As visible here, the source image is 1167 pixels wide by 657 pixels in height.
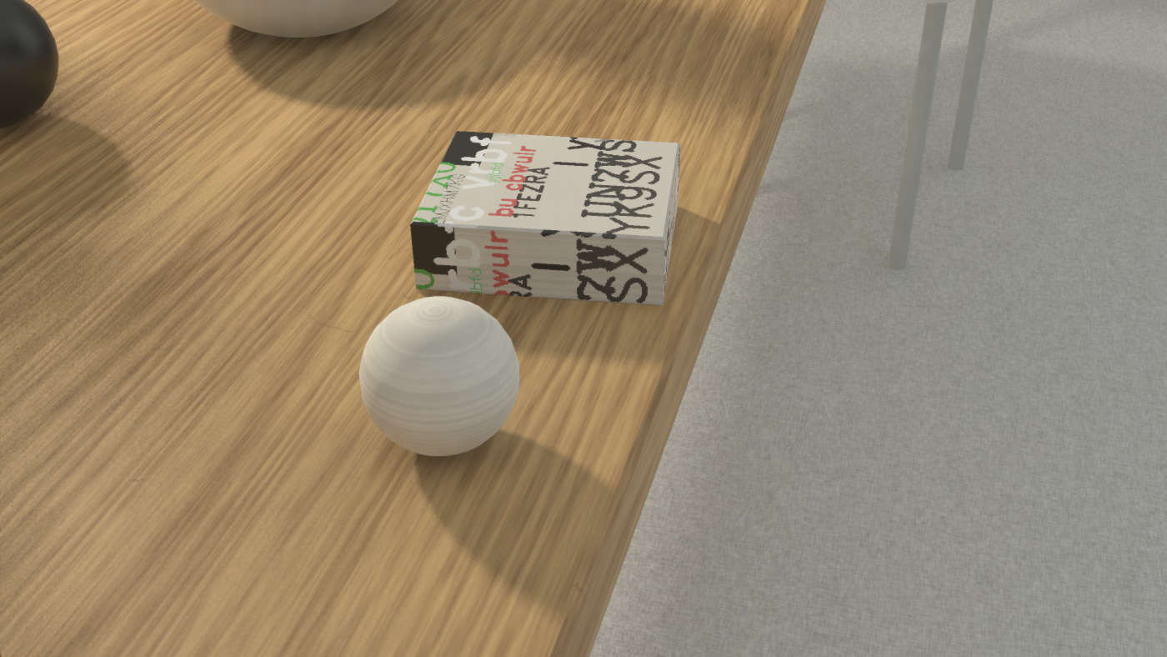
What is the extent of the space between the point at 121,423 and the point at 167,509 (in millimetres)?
43

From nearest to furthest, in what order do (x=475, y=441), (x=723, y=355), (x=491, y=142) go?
(x=475, y=441) → (x=491, y=142) → (x=723, y=355)

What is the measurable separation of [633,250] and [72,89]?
0.29m

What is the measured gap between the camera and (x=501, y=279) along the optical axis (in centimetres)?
41.7

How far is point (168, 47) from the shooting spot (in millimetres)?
600

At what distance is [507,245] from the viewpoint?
0.41 m

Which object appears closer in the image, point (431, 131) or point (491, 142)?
point (491, 142)

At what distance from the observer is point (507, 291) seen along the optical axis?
420 millimetres

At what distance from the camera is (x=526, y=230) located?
0.41m

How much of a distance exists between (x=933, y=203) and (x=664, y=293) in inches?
74.47

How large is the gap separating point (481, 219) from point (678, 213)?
0.285 feet

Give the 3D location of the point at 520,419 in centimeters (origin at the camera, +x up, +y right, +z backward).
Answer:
(-2.6, -1.8, -36.7)

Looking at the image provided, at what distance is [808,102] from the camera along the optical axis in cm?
256.0

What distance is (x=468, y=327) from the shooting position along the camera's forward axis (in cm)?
33.4

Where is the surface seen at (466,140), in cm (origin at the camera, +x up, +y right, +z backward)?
(6.7, -4.1, -45.9)

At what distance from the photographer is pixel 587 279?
413 millimetres

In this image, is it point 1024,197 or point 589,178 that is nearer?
point 589,178
